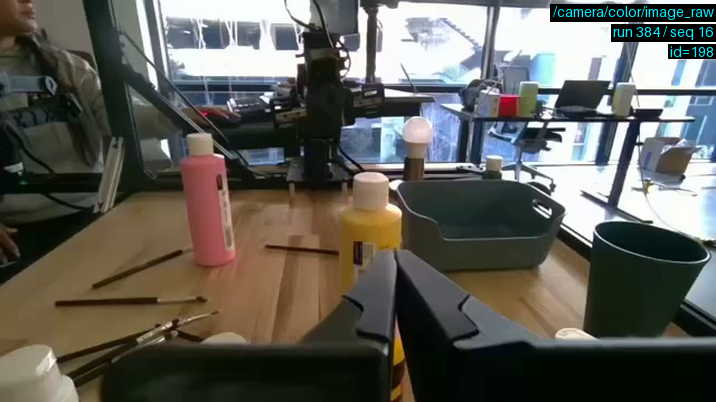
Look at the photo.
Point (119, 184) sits 26.7 in from the camera.
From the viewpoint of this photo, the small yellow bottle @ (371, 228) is 10.5 in away.
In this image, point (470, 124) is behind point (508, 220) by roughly 77.4 in.
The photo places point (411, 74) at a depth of 137.1 in.
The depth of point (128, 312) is 14.6 in.
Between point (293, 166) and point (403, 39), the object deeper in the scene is point (403, 39).
